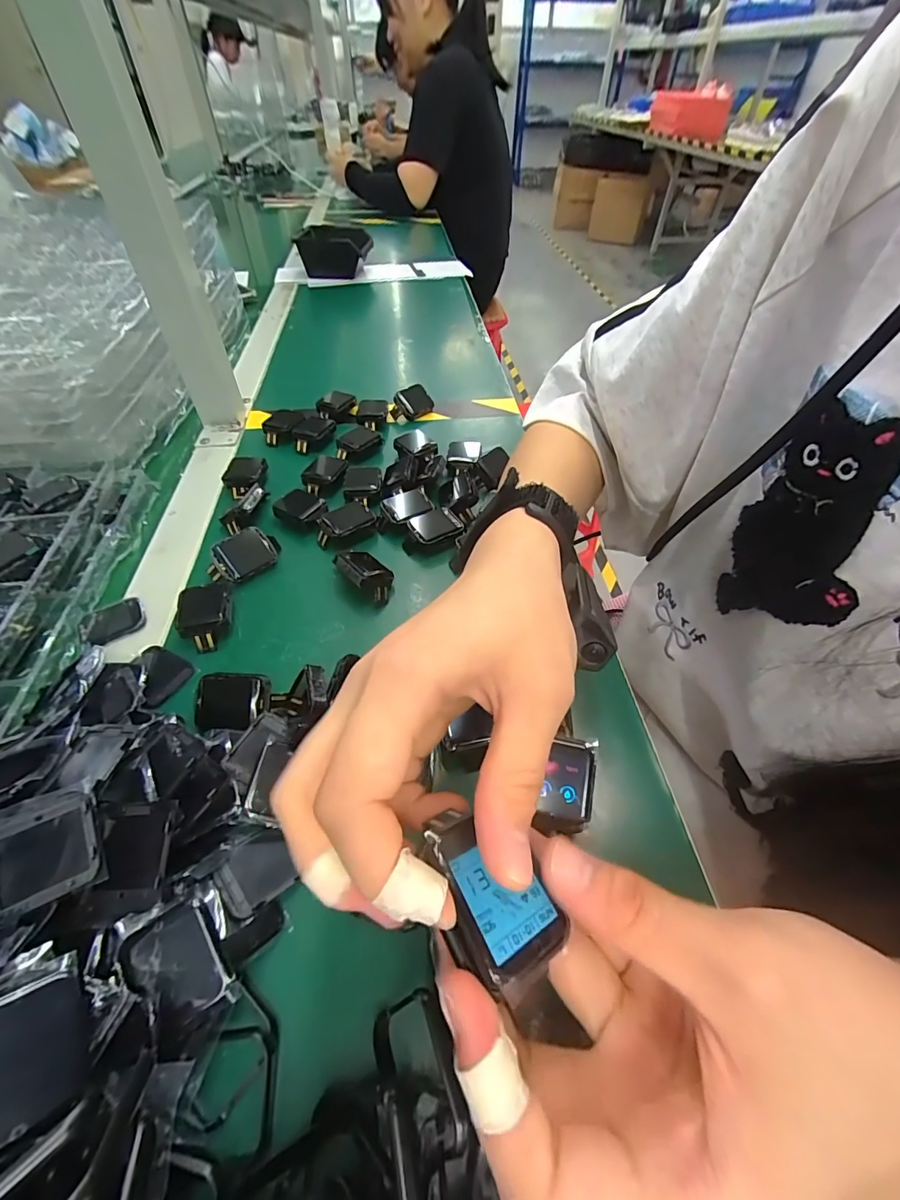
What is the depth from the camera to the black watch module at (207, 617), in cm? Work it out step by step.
Opposite edges: (203, 585), (203, 653)
True span parallel to the image plane ≈ 4.6 cm
Span in the image = 653 − 585 = 68 px
Focal length ≈ 450 px
Distance from the camera = focal length × true span / span in the image = 450 × 4.6 / 68 = 30.4 cm
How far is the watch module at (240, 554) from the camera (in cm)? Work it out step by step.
Opposite edges: (209, 574), (275, 540)
True span parallel to the image plane ≈ 5.6 cm
Span in the image = √((275 − 209)² + (574 − 540)²) = 74 px
Distance from the camera = focal length × true span / span in the image = 450 × 5.6 / 74 = 34.1 cm
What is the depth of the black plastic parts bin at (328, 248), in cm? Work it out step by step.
Opposite edges: (293, 241), (372, 241)
True span parallel to the image plane ≈ 14.7 cm
Span in the image = 372 − 293 = 79 px
Distance from the camera = focal length × true span / span in the image = 450 × 14.7 / 79 = 83.7 cm
